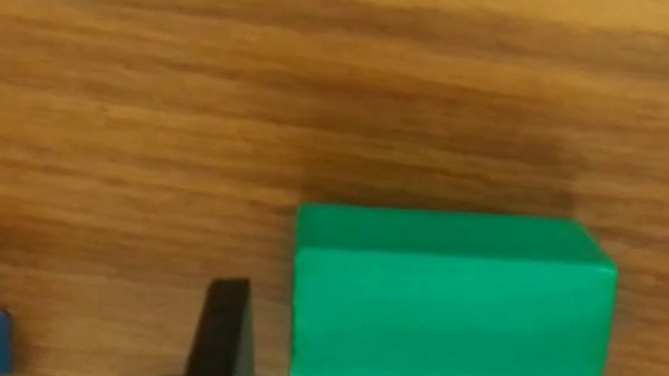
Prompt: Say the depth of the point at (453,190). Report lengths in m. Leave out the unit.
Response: 0.182

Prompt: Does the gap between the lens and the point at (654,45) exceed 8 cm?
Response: yep

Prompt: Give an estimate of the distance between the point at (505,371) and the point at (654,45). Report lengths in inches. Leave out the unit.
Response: 2.8

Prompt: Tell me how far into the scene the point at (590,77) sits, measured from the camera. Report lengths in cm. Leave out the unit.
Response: 17.5

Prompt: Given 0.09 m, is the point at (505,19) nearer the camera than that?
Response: nope

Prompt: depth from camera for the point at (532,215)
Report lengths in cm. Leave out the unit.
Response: 18.3

